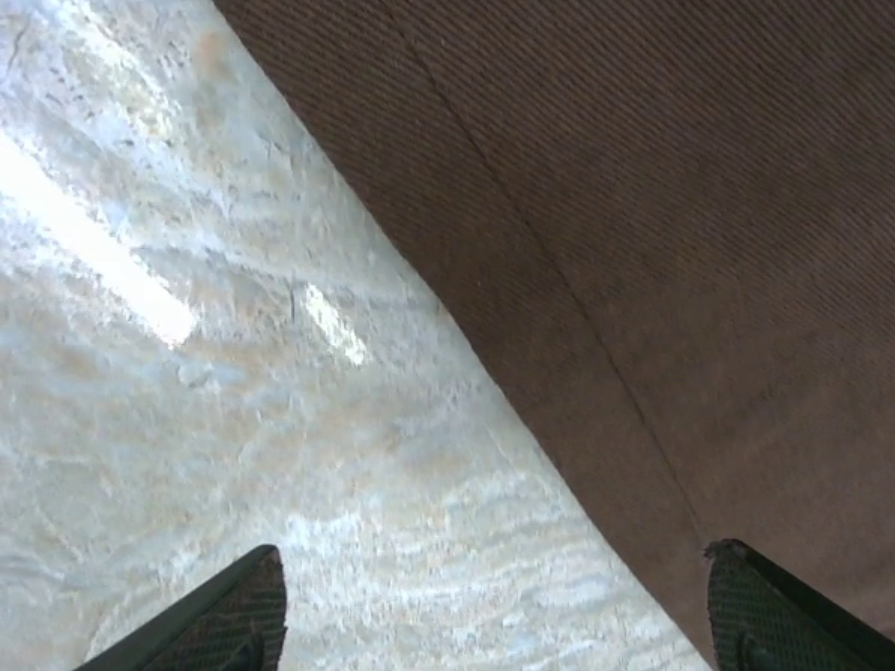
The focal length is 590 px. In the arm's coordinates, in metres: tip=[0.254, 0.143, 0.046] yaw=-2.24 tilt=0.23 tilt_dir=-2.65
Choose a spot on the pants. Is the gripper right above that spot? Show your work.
Pants: at (676, 222)
Where the gripper would land: (452, 412)
Gap right in the image ≈ 0.049 m
Gap up in the image ≈ 0.040 m
Image right, in the arm's axes = (cos(yaw), sin(yaw)) = (cos(-2.24), sin(-2.24)) = (-0.620, -0.784)
Image up, in the arm's axes = (-sin(yaw), cos(yaw)) = (0.784, -0.620)
Move = gap right · image right + gap up · image up = 0.049 · (-0.620, -0.784) + 0.040 · (0.784, -0.620) = (0.001, -0.063) m
Target = tip + move = (0.254, 0.143) + (0.001, -0.063) = (0.255, 0.080) m
Length of the move = √(0.001² + (-0.063)²) = 0.063 m
Lined up (within 0.02 m)? 0.063 ≥ 0.02, so no
